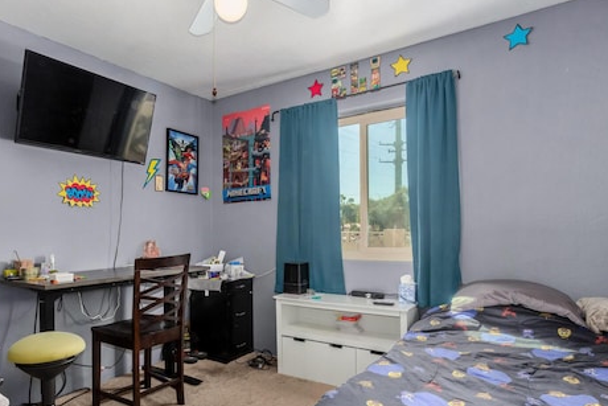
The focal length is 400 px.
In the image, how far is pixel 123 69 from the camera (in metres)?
3.35

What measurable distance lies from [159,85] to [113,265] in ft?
5.68

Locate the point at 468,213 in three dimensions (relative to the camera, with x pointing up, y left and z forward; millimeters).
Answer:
(-87, -1171, 3013)

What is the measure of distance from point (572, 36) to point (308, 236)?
227 cm

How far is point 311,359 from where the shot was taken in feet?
10.2

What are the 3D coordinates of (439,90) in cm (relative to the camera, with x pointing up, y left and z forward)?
(82, -98, 311)

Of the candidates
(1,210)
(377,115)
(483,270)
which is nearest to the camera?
(1,210)

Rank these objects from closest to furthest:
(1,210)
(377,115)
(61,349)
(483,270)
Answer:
(61,349), (1,210), (483,270), (377,115)

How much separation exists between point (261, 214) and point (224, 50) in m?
1.51

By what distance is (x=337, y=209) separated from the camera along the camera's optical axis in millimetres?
3472

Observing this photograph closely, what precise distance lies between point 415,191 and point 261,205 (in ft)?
4.85

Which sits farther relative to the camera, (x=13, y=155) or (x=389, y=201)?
(x=389, y=201)

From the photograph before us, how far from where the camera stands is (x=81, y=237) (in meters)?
2.89

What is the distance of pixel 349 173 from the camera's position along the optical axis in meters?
3.59

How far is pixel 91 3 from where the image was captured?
2.42 m

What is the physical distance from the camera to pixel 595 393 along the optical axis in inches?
59.7

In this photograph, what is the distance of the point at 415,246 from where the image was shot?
3116mm

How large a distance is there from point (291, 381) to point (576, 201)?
2.33 metres

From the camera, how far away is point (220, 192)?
4152 mm

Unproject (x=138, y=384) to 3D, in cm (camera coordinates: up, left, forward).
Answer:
(-113, 103, 229)

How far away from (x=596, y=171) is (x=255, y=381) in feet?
8.92

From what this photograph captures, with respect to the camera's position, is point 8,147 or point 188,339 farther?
point 188,339

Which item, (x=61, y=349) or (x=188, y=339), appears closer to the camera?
(x=61, y=349)
